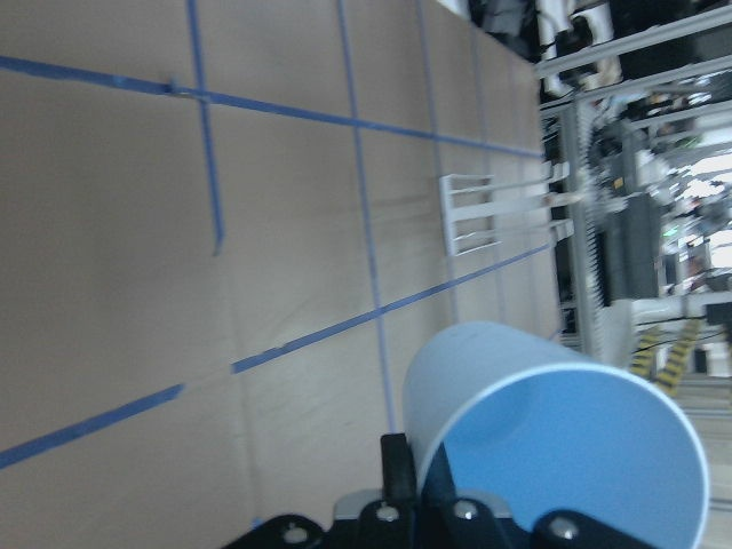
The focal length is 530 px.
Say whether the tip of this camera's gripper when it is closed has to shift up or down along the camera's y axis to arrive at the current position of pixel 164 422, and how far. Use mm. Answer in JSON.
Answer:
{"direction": "down", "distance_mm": 54}

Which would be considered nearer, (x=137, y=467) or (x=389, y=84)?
(x=137, y=467)

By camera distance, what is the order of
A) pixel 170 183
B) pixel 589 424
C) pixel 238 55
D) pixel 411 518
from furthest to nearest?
pixel 238 55
pixel 170 183
pixel 589 424
pixel 411 518

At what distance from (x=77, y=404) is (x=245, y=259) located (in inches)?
7.48

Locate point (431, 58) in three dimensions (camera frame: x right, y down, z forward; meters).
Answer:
(0.105, -0.366, 0.892)

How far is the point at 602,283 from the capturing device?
2.126 metres

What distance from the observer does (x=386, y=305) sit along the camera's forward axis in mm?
699

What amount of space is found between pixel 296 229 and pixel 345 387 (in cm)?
19.0

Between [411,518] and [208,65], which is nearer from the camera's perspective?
[411,518]

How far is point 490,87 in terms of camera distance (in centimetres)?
114.0

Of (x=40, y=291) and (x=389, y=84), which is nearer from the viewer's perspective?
(x=40, y=291)

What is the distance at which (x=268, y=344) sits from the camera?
0.506m

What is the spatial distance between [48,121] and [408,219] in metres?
0.504

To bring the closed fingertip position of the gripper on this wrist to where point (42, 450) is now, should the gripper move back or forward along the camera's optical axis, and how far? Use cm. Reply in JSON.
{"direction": "forward", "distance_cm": 16.9}

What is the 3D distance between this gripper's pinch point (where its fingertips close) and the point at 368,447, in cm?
50.0

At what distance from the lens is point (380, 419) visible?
66.6cm

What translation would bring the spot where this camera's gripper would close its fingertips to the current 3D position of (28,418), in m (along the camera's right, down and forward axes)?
(-0.221, 0.029, 0.163)

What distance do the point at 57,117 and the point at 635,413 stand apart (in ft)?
1.243

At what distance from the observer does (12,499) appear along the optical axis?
312 mm

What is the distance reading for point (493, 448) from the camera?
0.675ft

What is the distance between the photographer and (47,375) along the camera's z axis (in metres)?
0.335

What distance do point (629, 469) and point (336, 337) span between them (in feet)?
1.494

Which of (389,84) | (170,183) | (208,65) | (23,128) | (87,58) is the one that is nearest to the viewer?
(23,128)

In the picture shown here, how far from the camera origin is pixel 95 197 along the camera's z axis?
0.372m

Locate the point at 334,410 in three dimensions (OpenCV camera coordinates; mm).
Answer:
(-38, 147, 586)

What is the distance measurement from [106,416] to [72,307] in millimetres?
80

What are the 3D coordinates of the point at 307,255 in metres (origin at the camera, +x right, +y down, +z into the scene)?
(-0.066, -0.022, 0.566)
